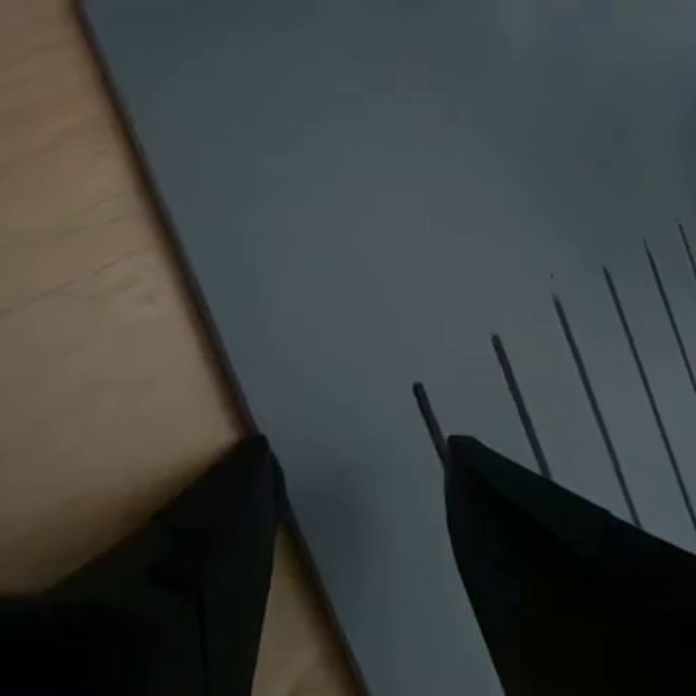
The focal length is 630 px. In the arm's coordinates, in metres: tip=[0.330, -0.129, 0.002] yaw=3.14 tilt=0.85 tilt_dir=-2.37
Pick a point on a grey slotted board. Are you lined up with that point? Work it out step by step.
Grey slotted board: at (490, 205)
Where the gripper would land, going straight down: (340, 463)
Error right in the image ≈ 0.044 m
Error up in the image ≈ 0.062 m
Image right, in the arm's axes = (cos(yaw), sin(yaw)) = (cos(3.14), sin(3.14)) = (-1.000, 0.002)
Image up, in the arm's axes = (-sin(yaw), cos(yaw)) = (-0.002, -1.000)
Move = error right * image right + error up * image up = 0.044 * (-1.000, 0.002) + 0.062 * (-0.002, -1.000) = (-0.044, -0.062) m
New position = tip + move = (0.330, -0.129) + (-0.044, -0.062) = (0.286, -0.191) m
Length of the move = sqrt((-0.044)^2 + (-0.062)^2) = 0.076 m
Lined up (within 0.02 m)? 0.076 >= 0.02, so no
